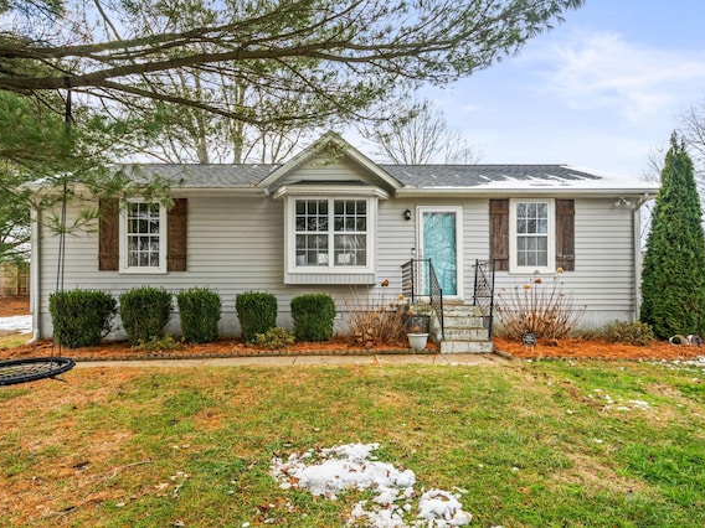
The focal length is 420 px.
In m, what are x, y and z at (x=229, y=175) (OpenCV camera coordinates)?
(-2.79, -2.00, 9.28)

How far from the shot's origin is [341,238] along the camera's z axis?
8349mm

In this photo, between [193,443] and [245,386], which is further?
[245,386]

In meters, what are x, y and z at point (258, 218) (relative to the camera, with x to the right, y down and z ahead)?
(-1.96, -0.94, 8.61)

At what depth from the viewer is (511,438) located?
351 cm

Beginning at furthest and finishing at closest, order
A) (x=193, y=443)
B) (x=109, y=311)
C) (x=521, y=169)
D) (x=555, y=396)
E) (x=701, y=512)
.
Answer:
(x=521, y=169) → (x=109, y=311) → (x=555, y=396) → (x=193, y=443) → (x=701, y=512)

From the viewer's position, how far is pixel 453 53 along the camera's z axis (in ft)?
14.0

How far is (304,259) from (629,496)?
646cm

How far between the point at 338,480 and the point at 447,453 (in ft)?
3.09

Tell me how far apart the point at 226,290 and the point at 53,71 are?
16.9 ft

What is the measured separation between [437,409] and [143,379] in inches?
149

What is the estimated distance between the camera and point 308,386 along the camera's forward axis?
5.05 metres

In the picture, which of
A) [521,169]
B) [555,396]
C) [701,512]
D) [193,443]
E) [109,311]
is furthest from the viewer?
[521,169]

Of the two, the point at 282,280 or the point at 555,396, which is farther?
the point at 282,280

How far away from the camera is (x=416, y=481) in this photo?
2752 millimetres

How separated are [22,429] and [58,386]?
1.59m

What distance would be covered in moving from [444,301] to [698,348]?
170 inches

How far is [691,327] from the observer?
25.9 feet

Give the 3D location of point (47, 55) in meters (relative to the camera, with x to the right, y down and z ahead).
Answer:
(-2.63, -1.80, 3.50)

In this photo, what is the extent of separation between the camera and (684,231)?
8.10 m

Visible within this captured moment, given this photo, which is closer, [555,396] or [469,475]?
[469,475]

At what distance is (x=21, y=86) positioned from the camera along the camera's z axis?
3535 mm

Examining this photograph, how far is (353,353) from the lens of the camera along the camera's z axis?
7.06 meters
